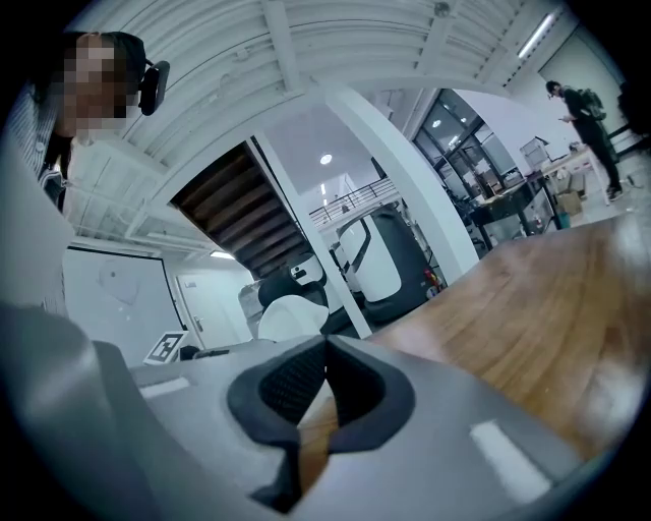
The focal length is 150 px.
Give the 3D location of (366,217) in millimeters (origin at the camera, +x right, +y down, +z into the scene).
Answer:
(379, -409, 1397)

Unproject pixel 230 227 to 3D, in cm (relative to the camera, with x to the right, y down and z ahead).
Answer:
(-151.7, -52.1, 216.7)

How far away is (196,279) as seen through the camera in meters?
2.759

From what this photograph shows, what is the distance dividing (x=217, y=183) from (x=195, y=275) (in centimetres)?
227.7

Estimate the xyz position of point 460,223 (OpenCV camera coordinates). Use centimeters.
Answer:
(95.8, -26.6, 88.1)

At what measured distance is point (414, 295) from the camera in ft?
4.175

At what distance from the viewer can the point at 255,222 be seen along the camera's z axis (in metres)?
2.222

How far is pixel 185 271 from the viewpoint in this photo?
2.541 meters

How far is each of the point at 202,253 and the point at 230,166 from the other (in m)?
2.311

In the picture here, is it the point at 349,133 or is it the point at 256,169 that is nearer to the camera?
the point at 256,169

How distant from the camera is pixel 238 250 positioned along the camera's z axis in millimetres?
2450

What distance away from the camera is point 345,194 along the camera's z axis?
21.034 feet

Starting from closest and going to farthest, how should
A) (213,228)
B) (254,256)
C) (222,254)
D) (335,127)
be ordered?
(213,228) < (254,256) < (222,254) < (335,127)

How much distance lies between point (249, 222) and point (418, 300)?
2382mm

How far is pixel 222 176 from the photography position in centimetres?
159.2

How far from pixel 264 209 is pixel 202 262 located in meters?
2.445

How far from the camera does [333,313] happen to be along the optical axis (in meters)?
1.854

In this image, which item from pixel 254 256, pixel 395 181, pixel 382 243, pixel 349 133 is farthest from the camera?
pixel 349 133

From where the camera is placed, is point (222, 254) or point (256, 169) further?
point (222, 254)

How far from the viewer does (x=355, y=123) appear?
3.590 feet

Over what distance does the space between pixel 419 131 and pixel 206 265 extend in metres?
9.164

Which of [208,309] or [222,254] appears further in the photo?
[222,254]

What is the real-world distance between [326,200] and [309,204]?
746 millimetres
